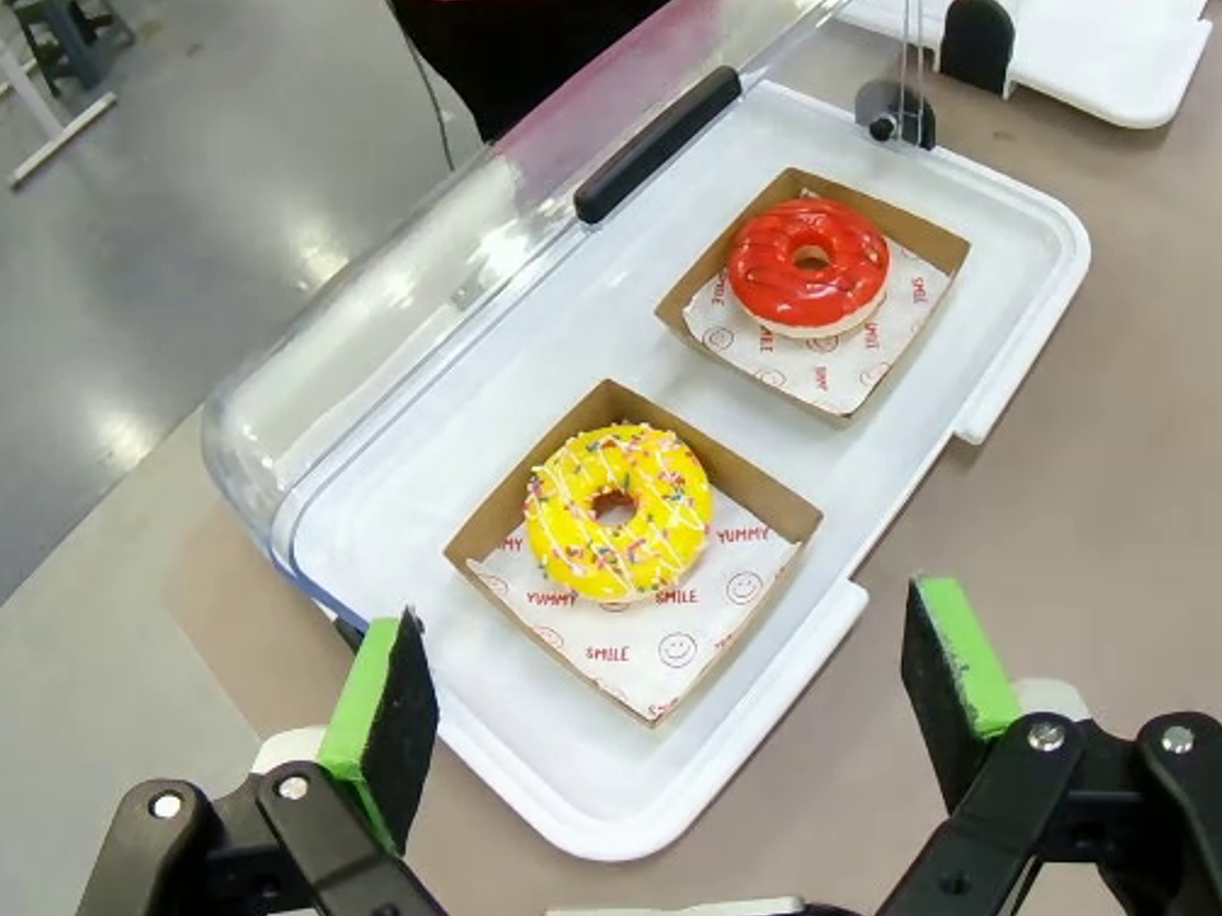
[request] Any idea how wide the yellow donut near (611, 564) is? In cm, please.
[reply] 9.1 cm wide.
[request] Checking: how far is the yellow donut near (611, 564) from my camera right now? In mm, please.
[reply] Maybe 412 mm.
